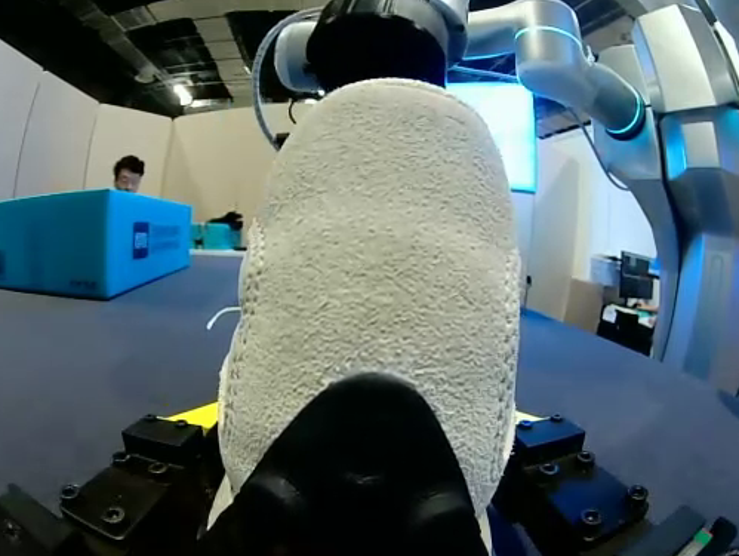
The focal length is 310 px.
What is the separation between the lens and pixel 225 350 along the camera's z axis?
0.225 meters

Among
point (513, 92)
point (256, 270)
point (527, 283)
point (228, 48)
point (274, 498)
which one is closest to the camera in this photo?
point (274, 498)

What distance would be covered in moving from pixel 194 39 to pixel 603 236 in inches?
207.09

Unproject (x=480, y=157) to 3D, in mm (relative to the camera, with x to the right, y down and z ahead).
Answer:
(27, -29, 69)

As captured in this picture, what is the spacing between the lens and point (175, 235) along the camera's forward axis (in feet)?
1.740

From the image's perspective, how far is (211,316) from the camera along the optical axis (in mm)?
305

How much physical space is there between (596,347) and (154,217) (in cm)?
67.0

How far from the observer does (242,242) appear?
2001mm

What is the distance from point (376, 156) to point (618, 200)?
127.01 inches

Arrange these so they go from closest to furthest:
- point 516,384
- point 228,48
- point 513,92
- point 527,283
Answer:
point 516,384, point 513,92, point 527,283, point 228,48

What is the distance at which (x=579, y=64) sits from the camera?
0.323 metres

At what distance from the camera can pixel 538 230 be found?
8.335ft

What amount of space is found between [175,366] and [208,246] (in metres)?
1.770

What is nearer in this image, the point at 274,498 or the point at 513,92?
the point at 274,498

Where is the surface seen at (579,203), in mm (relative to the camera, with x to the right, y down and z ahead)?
(2158, -761, 2622)

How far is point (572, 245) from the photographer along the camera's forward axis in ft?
8.618

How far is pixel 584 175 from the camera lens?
8.373 feet

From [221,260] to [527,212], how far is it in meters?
2.509

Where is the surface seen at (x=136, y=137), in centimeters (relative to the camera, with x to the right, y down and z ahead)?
(-196.1, -121.9, 192.4)

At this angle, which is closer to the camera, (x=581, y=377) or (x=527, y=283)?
(x=581, y=377)

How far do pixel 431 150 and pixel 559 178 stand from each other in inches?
126.89

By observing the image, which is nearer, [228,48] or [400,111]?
[400,111]

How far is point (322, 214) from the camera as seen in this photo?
62 mm
